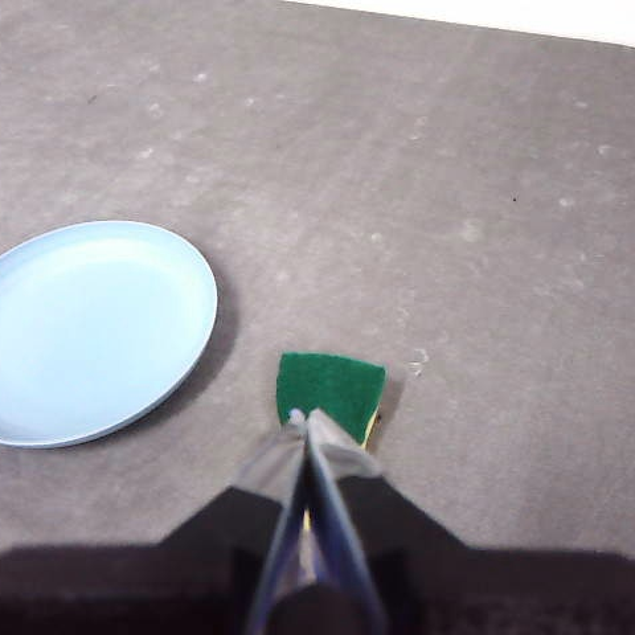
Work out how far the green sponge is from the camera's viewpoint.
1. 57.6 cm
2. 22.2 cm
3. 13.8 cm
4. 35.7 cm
4. 35.7 cm
